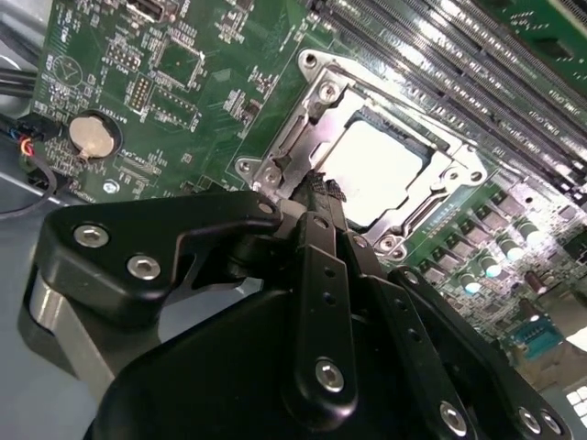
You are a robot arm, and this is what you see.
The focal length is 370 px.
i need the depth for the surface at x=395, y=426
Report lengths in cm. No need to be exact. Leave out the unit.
7
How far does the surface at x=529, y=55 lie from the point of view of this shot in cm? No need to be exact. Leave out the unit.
14
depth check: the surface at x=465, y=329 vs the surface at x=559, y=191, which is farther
surface at x=559, y=191
